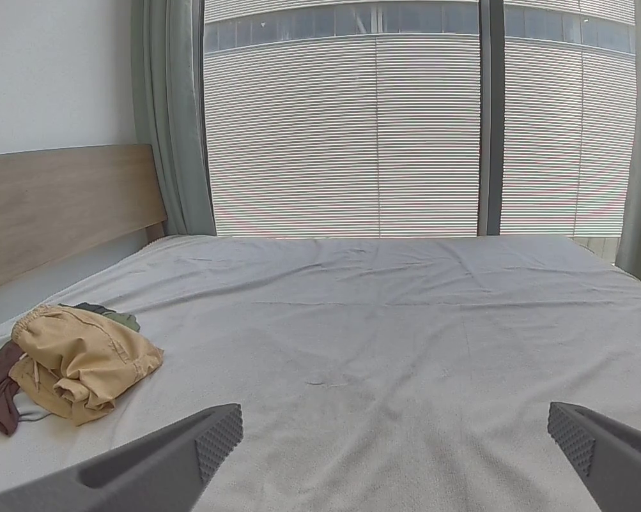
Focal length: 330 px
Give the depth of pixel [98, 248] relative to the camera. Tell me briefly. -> The camera is 1.30 meters from pixel [98, 248].
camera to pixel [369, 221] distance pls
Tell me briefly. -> About 1.59 meters from the camera.
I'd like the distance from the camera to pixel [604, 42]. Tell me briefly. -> Depth: 0.97 meters.
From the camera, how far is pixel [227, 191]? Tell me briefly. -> I'd estimate 1.70 meters.
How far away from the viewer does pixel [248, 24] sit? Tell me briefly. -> Estimated at 1.45 meters.
